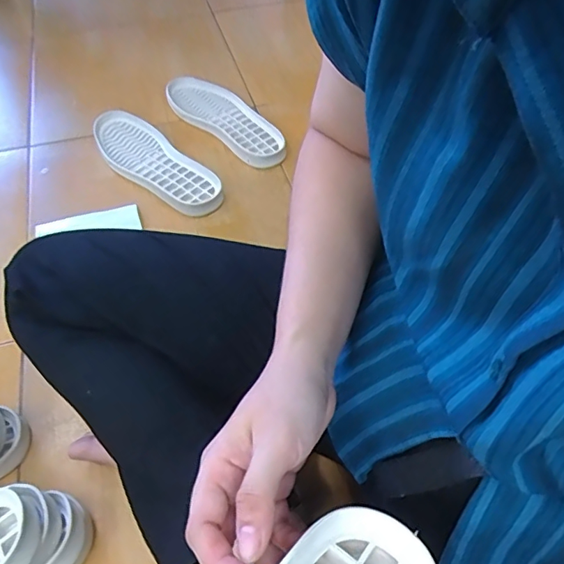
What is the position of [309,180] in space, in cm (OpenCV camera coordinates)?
(2.2, -7.9, 38.9)

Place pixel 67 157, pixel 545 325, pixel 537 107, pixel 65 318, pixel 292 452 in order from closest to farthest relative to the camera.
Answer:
pixel 537 107
pixel 545 325
pixel 292 452
pixel 65 318
pixel 67 157

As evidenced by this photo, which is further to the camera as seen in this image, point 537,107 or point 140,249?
point 140,249

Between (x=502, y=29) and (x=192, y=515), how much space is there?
25.6 cm

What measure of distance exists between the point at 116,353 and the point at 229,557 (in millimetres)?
210

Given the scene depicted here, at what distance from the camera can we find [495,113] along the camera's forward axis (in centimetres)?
21.0

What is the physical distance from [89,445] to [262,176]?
1.558 feet

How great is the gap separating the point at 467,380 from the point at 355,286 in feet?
0.40

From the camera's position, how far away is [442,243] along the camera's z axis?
0.25 meters

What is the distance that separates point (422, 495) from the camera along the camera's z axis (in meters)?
0.33

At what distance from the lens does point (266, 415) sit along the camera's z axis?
280 mm

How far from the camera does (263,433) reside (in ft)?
0.89

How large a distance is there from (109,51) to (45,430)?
85.5 centimetres

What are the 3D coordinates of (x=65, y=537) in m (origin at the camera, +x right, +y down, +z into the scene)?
(-0.185, 0.219, 0.422)

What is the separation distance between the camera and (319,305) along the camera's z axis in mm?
335

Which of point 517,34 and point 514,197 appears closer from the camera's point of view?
point 517,34

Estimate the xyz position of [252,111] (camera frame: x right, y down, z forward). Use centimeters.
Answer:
(-5.3, -29.8, 87.0)

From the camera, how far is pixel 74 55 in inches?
40.63

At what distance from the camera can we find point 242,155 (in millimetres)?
808

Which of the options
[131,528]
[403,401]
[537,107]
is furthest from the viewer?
[131,528]

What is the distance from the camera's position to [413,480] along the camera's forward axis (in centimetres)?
33.9

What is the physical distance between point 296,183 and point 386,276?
4.06 inches

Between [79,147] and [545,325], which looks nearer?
[545,325]
